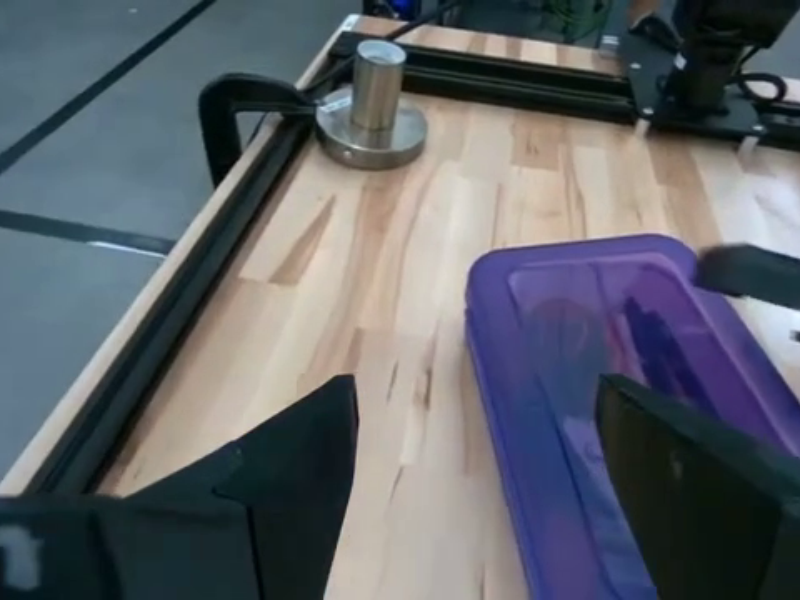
Give the lateral move that would center the gripper on the black frame rail near (x=145, y=385). Measure in centimetres.
16.6 centimeters left
